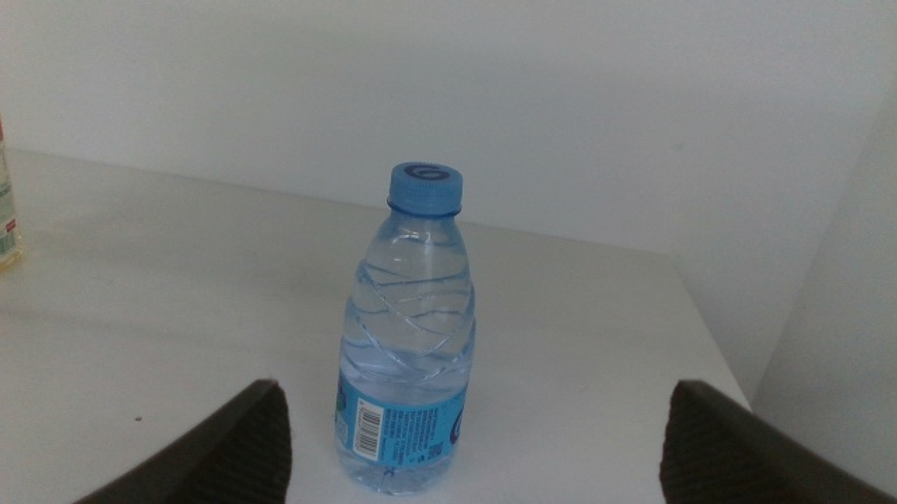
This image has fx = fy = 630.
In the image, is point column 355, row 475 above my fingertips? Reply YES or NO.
NO

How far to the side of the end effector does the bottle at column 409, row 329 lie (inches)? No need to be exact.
Left: 1 in

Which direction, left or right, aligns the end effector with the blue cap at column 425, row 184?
Left

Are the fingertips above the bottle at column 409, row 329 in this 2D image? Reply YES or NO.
NO

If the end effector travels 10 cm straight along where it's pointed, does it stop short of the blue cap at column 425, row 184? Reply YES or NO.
YES

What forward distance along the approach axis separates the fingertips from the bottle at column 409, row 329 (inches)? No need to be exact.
6 in

